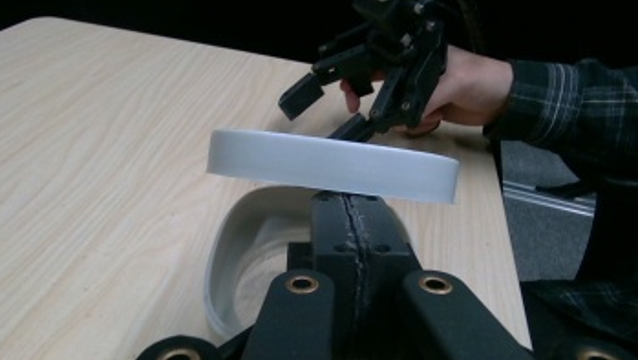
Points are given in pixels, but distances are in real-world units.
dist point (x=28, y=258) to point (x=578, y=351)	29.1 cm
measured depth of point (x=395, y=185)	9.9 cm
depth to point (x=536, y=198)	131.8 cm
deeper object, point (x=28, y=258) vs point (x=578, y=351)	Point (x=28, y=258)
